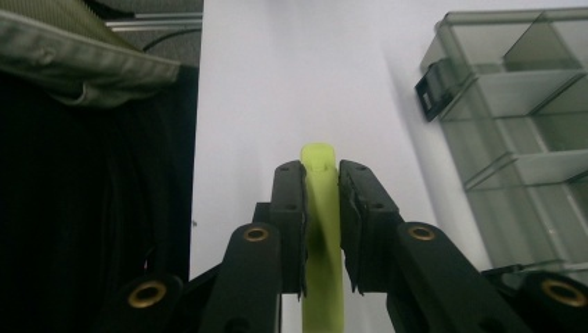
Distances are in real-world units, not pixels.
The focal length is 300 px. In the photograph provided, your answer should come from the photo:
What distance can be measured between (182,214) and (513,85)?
236 mm

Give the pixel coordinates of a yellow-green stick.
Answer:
(322, 229)

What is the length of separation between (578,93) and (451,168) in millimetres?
77

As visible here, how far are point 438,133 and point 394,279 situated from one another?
0.15m

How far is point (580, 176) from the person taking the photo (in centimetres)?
16.6

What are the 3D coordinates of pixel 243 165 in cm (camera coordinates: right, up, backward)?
(-2.9, 0.0, -17.6)

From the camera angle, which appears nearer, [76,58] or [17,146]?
[17,146]

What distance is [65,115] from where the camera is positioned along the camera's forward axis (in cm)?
21.9

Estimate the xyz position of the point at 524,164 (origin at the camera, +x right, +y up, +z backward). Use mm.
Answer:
(112, 1, -144)

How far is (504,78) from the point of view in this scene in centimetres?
15.9

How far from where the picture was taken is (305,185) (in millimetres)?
93

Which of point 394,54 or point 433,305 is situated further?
point 394,54

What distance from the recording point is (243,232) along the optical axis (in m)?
0.07

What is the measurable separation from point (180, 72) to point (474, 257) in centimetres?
29.6

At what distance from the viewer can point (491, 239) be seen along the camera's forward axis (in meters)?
0.15

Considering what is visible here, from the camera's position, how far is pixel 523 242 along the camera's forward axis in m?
0.13

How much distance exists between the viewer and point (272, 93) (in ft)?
0.65

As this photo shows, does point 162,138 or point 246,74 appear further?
point 162,138
